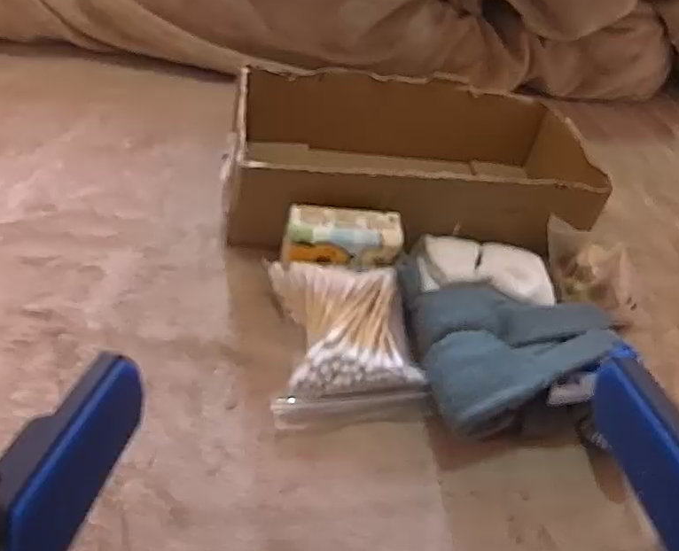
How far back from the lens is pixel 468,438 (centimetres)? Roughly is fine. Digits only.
28
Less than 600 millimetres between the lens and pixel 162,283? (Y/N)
Y
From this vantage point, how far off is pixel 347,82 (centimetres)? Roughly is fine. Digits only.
39
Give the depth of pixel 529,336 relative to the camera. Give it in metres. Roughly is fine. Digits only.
0.28
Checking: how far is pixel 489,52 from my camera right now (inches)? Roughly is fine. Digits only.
21
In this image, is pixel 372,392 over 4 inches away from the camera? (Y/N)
Y
